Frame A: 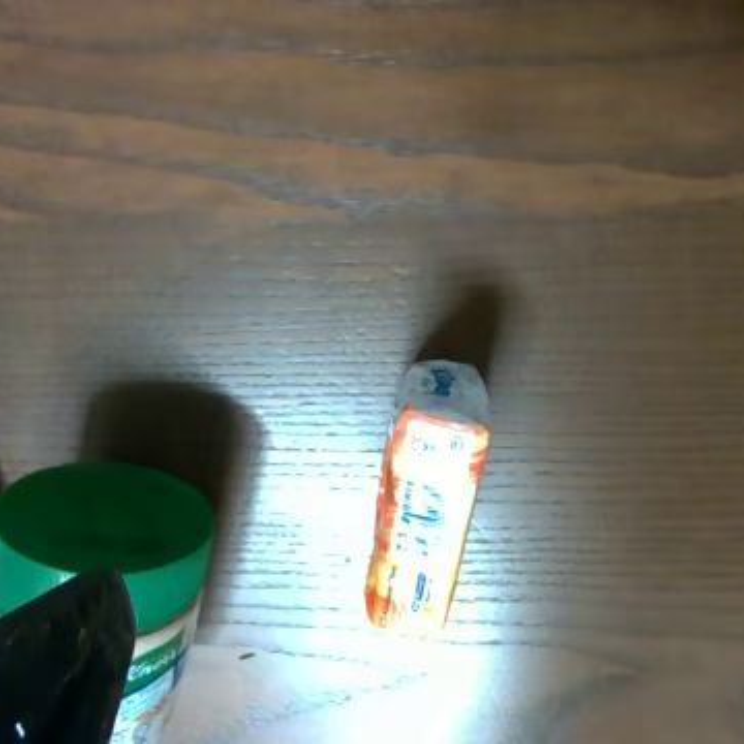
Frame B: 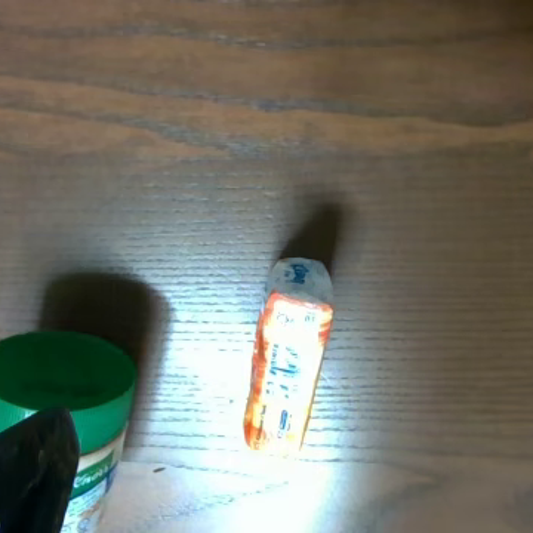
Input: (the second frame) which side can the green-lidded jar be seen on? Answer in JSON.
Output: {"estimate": "left"}
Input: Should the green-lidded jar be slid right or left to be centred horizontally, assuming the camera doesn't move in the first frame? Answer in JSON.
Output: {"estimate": "right"}
